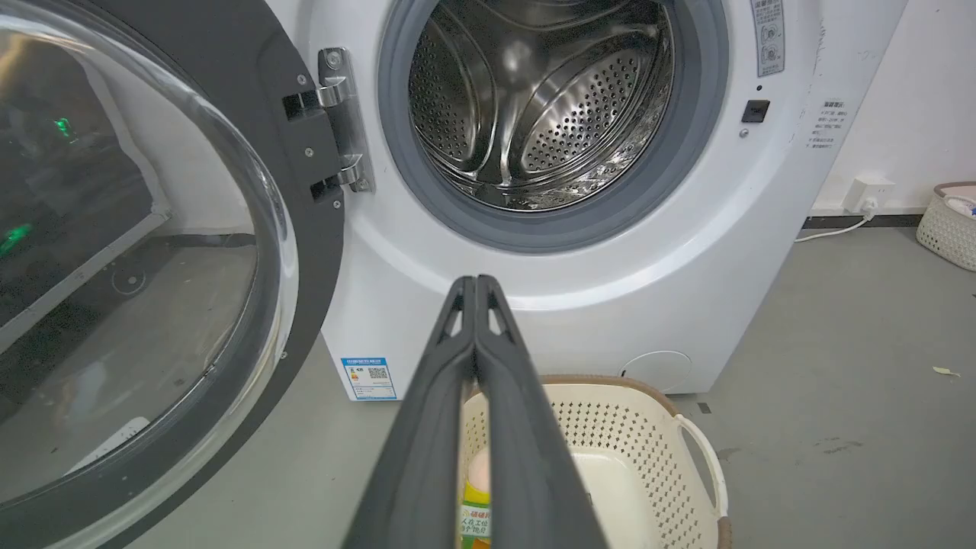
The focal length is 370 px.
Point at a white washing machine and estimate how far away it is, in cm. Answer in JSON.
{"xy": [286, 158], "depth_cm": 29.9}
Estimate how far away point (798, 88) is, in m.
0.336
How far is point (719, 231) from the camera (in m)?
0.422
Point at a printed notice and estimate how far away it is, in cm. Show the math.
Pixel: (367, 370)
Endpoints: (348, 378), (390, 378)
Size in the image = 390 − 348 = 42 px
True size ≈ 6.8 cm
Distance = focal length × true size ÷ size in the image = 370 × 6.8 ÷ 42 = 59.9 cm
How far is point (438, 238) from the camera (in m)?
0.452
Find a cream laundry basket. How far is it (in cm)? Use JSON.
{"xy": [621, 422], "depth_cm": 52.6}
